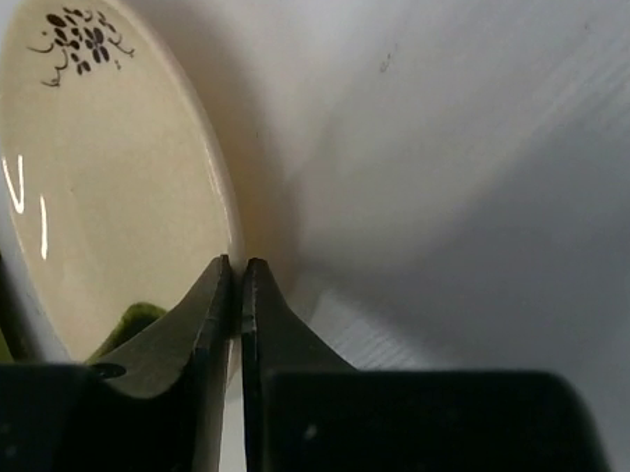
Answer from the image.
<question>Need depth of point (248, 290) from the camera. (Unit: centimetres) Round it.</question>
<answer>12 cm</answer>
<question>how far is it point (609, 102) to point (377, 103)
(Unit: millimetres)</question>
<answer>46 mm</answer>
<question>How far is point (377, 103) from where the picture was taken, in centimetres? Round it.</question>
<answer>12 cm</answer>
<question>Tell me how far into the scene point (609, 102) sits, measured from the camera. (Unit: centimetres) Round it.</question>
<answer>10 cm</answer>
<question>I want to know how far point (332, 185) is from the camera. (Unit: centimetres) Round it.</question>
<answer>14 cm</answer>
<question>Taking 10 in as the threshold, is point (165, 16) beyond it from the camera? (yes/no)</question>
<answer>No</answer>
